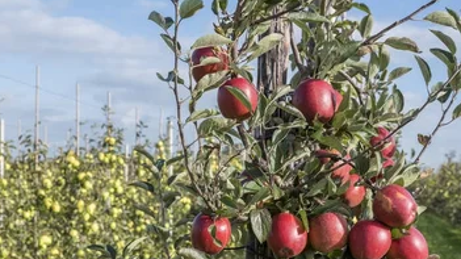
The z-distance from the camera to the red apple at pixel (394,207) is 1.5 meters.
